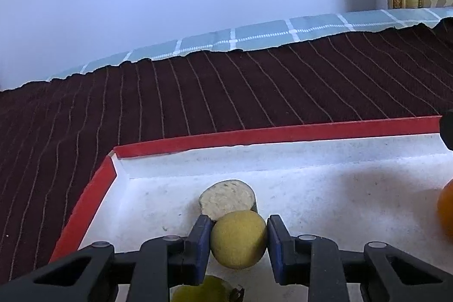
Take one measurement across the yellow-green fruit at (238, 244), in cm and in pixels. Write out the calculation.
Physical size ≈ 2.5 cm
Endpoints: (238, 210), (238, 268)
Size in pixels = 268 − 210 = 58 px
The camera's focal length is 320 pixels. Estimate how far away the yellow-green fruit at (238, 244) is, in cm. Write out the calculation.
Depth = focal length × physical size ÷ size in pixels = 320 × 2.5 ÷ 58 = 13.8 cm
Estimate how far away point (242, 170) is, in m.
0.233
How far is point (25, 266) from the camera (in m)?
0.198
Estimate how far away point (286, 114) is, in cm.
29.0
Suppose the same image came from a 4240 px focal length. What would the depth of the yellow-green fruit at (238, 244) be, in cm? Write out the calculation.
Depth = focal length × physical size ÷ size in pixels = 4240 × 2.5 ÷ 58 = 182.8 cm
